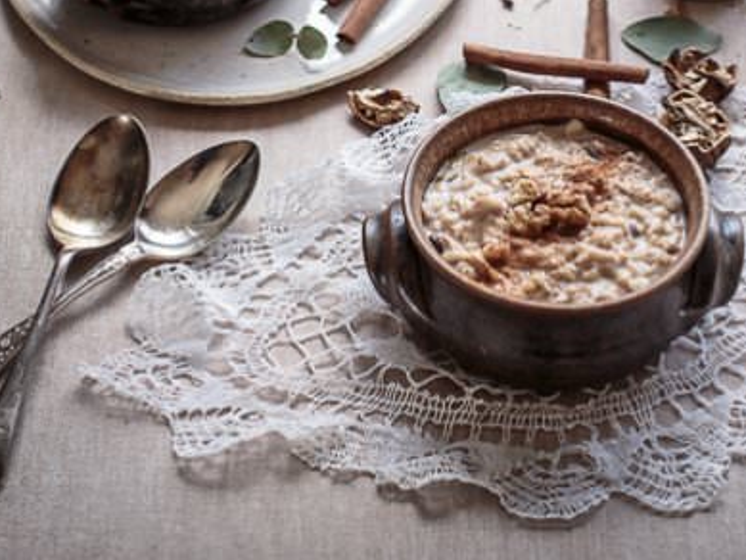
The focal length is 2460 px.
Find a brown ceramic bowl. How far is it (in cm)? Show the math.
Location: (551, 326)
Edge pixels: (367, 261), (743, 257)
Size in pixels = √((743 − 367)² + (261 − 257)²) = 376 px
Physical size ≈ 13.1 cm
Distance from the camera = focal length × physical size / size in pixels = 2460 × 13.1 / 376 = 85.7 cm
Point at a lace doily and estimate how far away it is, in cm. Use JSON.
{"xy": [499, 440], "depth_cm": 86.0}
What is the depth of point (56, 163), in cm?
96.5
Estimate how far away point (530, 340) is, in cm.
83.9
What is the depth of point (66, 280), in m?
0.919
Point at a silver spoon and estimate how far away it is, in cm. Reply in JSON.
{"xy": [75, 231], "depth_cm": 92.8}
